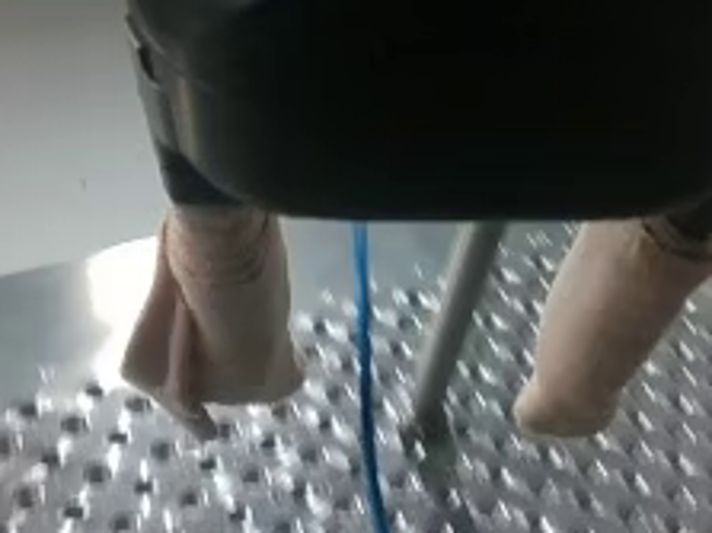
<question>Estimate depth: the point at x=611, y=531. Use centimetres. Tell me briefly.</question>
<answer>The point at x=611, y=531 appears at a camera distance of 29.1 cm.</answer>
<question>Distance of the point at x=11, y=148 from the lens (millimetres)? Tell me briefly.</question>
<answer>The point at x=11, y=148 has a depth from the camera of 387 mm.</answer>
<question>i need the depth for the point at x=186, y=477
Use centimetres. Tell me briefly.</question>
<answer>In camera coordinates, the point at x=186, y=477 has a depth of 28.3 cm.</answer>
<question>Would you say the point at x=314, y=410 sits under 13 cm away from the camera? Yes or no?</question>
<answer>No</answer>
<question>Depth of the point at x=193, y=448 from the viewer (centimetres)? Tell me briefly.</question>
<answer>The range from the camera to the point at x=193, y=448 is 29.1 cm.</answer>
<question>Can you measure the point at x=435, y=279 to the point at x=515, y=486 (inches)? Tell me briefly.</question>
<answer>Taking depth into account, the point at x=435, y=279 and the point at x=515, y=486 are 3.8 in apart.</answer>
